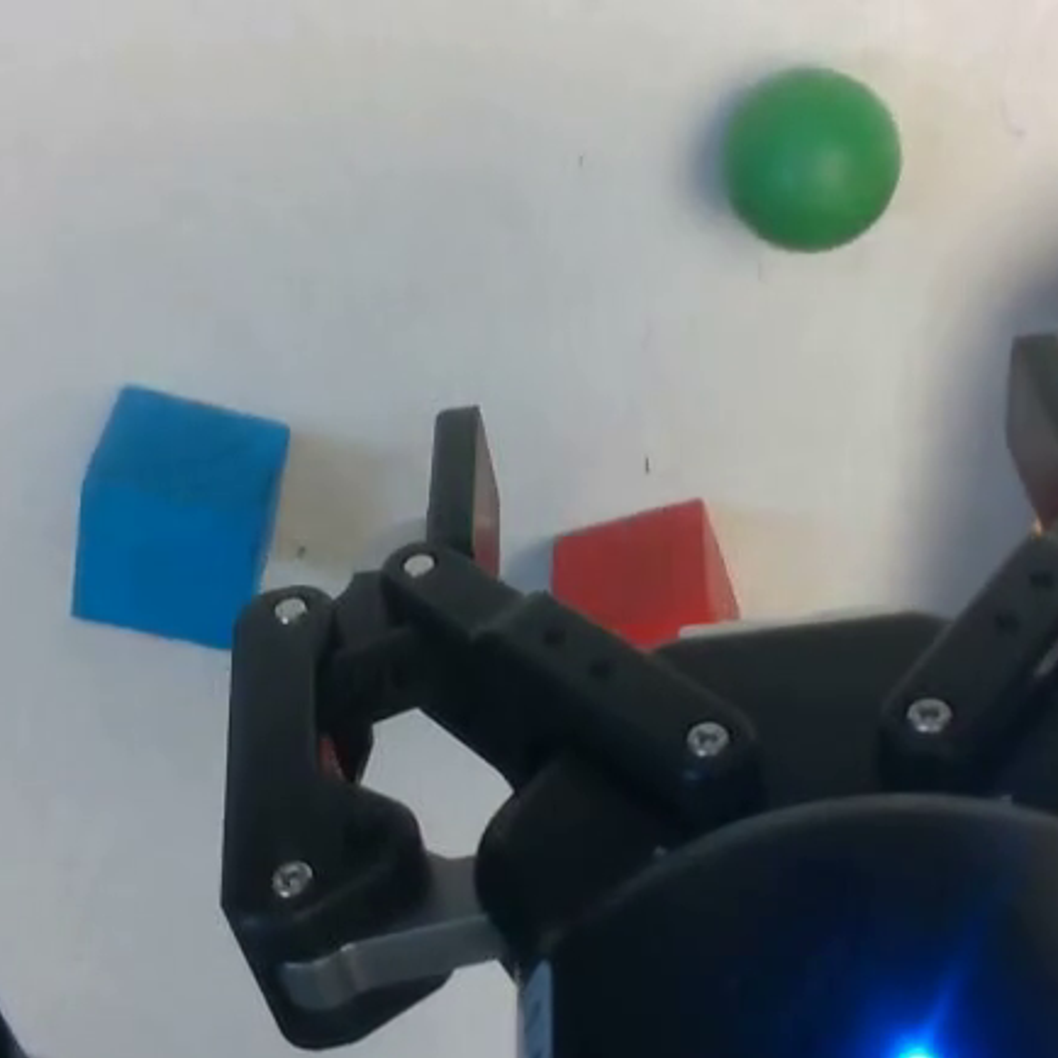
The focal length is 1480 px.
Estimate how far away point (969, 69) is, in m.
0.373
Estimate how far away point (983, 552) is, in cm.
46.5
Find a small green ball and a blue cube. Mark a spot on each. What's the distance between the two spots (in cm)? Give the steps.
Small green ball: pixel (810, 140), depth ≈ 34.5 cm
Blue cube: pixel (181, 488), depth ≈ 40.7 cm
Gap in the image plane ≈ 17.9 cm
Depth gap = 40.7 − 34.5 = 6.2 cm
Total distance = √(gap in the image plane² + depth gap²) = √(17.9² + 6.2²) = 18.9 cm
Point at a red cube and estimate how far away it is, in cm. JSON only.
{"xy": [647, 574], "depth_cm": 43.6}
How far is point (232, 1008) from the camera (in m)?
0.627
